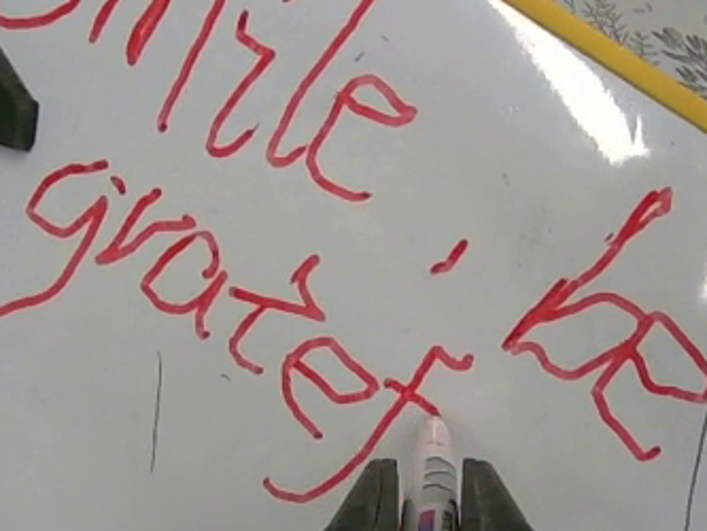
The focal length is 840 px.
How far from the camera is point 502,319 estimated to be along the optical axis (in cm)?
19.5

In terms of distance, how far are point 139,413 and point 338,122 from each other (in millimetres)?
92

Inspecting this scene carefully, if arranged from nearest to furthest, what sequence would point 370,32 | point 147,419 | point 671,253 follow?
point 671,253 < point 370,32 < point 147,419

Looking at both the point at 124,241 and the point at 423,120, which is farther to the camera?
the point at 124,241

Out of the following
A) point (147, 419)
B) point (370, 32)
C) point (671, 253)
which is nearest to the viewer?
point (671, 253)

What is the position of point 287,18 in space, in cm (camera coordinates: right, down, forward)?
(-1.5, -5.8, 20.9)

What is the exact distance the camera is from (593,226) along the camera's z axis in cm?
18.8

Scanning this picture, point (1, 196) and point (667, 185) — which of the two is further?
point (1, 196)

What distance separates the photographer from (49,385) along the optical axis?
23.3 cm

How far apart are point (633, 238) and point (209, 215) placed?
104 millimetres

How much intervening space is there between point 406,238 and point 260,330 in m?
0.04

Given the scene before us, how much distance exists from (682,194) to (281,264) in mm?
97

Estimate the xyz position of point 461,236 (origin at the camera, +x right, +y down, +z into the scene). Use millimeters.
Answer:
(26, -7, 198)

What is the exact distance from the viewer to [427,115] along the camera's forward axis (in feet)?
0.66

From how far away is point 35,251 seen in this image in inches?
9.14

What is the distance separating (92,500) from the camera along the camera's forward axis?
0.23 metres

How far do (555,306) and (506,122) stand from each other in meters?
0.04

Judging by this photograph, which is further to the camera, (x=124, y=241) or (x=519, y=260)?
(x=124, y=241)

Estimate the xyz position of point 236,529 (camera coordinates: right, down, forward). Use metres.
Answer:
(-0.031, 0.070, 0.217)

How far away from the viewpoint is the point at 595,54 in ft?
0.62

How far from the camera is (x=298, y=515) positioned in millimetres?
212

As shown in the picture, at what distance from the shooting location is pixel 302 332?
0.690ft

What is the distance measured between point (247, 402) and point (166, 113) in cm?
7.5
